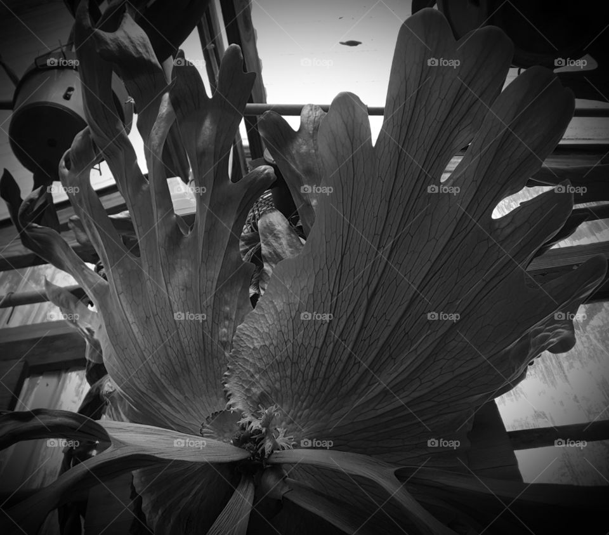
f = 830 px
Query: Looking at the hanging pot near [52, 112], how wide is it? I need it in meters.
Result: 0.22
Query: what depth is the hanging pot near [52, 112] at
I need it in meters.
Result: 1.49
